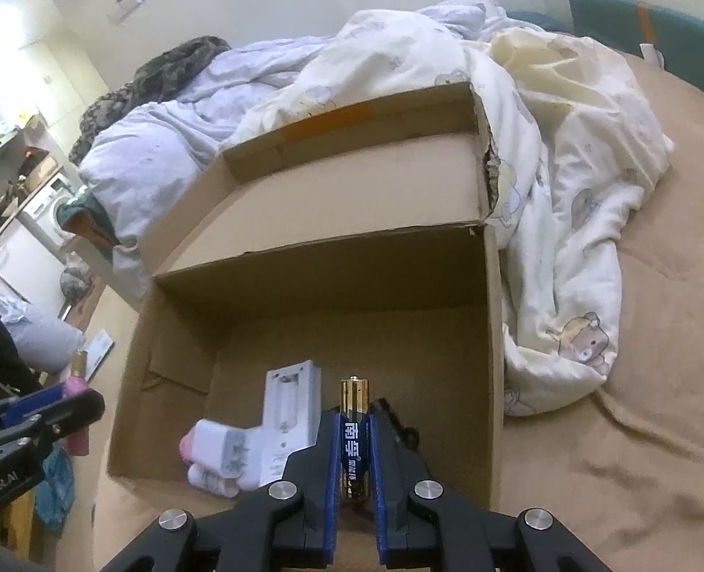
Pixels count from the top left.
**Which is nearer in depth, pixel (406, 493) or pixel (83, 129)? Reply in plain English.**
Of pixel (406, 493) and pixel (83, 129), the lower depth value goes to pixel (406, 493).

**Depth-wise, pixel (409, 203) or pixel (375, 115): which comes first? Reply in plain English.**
Looking at pixel (409, 203) and pixel (375, 115), the camera sits closer to pixel (409, 203).

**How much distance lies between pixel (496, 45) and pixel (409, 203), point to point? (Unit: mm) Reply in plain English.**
A straight line from pixel (496, 45) to pixel (409, 203) would be 363 mm long.

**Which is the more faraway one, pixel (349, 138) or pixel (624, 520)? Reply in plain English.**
Given pixel (349, 138) and pixel (624, 520), the farther one from the lens is pixel (349, 138).

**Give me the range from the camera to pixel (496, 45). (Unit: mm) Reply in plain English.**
Looking through the camera, pixel (496, 45) is about 375 mm away.

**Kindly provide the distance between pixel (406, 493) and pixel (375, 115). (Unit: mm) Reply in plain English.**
From pixel (406, 493) to pixel (375, 115) it is 335 mm.

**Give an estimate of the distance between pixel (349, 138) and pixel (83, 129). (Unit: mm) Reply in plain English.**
The direct distance between pixel (349, 138) and pixel (83, 129) works out to 989 mm.

